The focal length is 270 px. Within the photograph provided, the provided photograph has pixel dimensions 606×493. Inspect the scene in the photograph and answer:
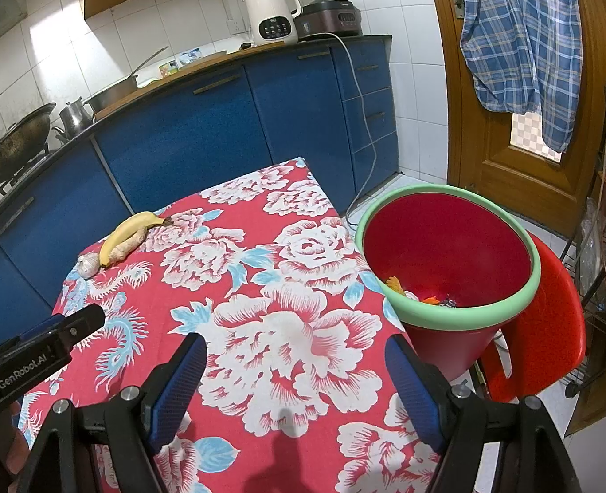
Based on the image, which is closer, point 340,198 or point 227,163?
point 227,163

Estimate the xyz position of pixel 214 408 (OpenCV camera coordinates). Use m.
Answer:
(-0.073, 0.133, 0.187)

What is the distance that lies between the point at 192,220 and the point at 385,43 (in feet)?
3.99

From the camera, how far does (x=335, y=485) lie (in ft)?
0.42

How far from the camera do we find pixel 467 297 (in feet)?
1.42

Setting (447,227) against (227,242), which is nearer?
(227,242)

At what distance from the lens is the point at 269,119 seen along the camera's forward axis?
31.77 inches

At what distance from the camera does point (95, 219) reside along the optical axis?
1.845ft

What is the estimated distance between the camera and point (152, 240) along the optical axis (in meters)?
0.42

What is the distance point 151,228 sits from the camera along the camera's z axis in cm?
45.9

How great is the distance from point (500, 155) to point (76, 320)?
4.515 ft

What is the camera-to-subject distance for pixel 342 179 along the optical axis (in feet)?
3.77

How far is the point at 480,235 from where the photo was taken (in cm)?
36.3

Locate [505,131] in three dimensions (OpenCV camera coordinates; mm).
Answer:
(853, -503, 841)

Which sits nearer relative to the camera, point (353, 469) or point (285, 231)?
point (353, 469)

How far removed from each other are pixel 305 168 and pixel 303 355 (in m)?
0.36

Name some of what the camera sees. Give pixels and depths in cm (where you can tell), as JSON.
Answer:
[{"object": "red stool", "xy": [544, 325]}, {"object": "wooden door", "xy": [496, 140], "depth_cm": 90.1}]

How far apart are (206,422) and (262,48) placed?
0.89 meters
